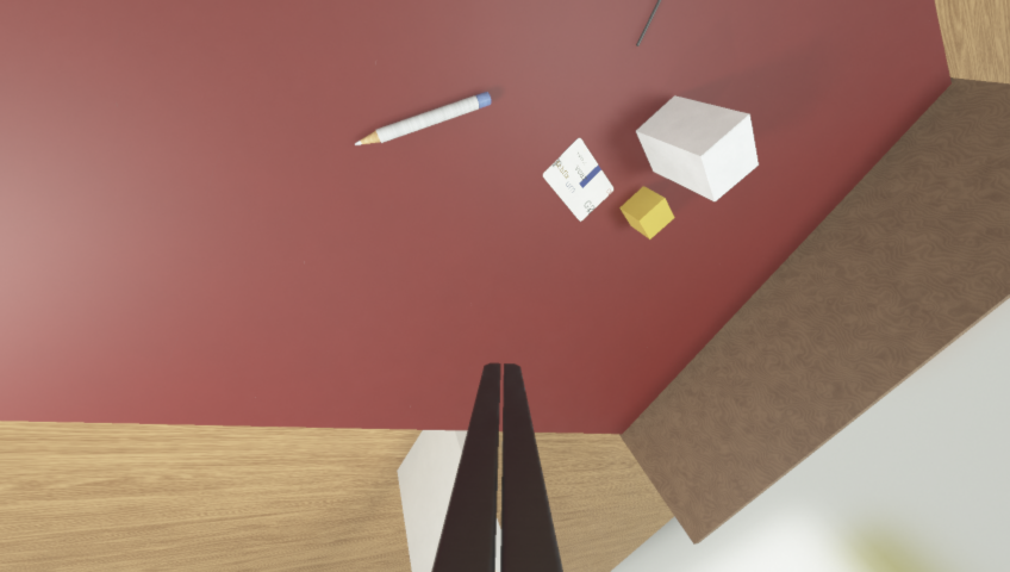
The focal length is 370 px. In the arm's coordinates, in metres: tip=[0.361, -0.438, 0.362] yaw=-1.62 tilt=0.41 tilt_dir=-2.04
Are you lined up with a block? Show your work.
Block: at (647, 212)
Going straight down, the gripper lands at: (388, 133)
Gap right in the picture ≈ 0.273 m
Gap up in the picture ≈ -0.100 m
Picture right, in the arm's axes = (cos(yaw), sin(yaw)) = (cos(-1.62), sin(-1.62)) = (-0.049, -0.999)
Picture up, in the arm's axes = (-sin(yaw), cos(yaw)) = (0.999, -0.049)
Move = gap right * picture right + gap up * picture up = 0.273 * (-0.049, -0.999) + (-0.100) * (0.999, -0.049) = (-0.113, -0.268) m
New position = tip + move = (0.361, -0.438) + (-0.113, -0.268) = (0.248, -0.706) m
Length of the move = sqrt((-0.113)^2 + (-0.268)^2) = 0.291 m
Lined up (within 0.02 m)? 0.291 >= 0.02, so no
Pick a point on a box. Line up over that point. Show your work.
Box: at (699, 145)
Going straight down, the gripper lands at: (388, 133)
Gap right in the picture ≈ 0.269 m
Gap up in the picture ≈ -0.012 m
Picture right, in the arm's axes = (cos(yaw), sin(yaw)) = (cos(-1.62), sin(-1.62)) = (-0.049, -0.999)
Picture up, in the arm's axes = (-sin(yaw), cos(yaw)) = (0.999, -0.049)
Move = gap right * picture right + gap up * picture up = 0.269 * (-0.049, -0.999) + (-0.012) * (0.999, -0.049) = (-0.025, -0.268) m
New position = tip + move = (0.361, -0.438) + (-0.025, -0.268) = (0.336, -0.706) m
Length of the move = sqrt((-0.025)^2 + (-0.268)^2) = 0.269 m
Lined up to begin with (within 0.02 m)? 0.269 >= 0.02, so no
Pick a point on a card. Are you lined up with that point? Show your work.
Card: at (578, 180)
Going straight down, the gripper lands at: (388, 133)
Gap right in the picture ≈ 0.197 m
Gap up in the picture ≈ -0.065 m
Picture right, in the arm's axes = (cos(yaw), sin(yaw)) = (cos(-1.62), sin(-1.62)) = (-0.049, -0.999)
Picture up, in the arm's axes = (-sin(yaw), cos(yaw)) = (0.999, -0.049)
Move = gap right * picture right + gap up * picture up = 0.197 * (-0.049, -0.999) + (-0.065) * (0.999, -0.049) = (-0.075, -0.194) m
New position = tip + move = (0.361, -0.438) + (-0.075, -0.194) = (0.286, -0.632) m
Length of the move = sqrt((-0.075)^2 + (-0.194)^2) = 0.208 m
Lined up (within 0.02 m)? 0.208 >= 0.02, so no
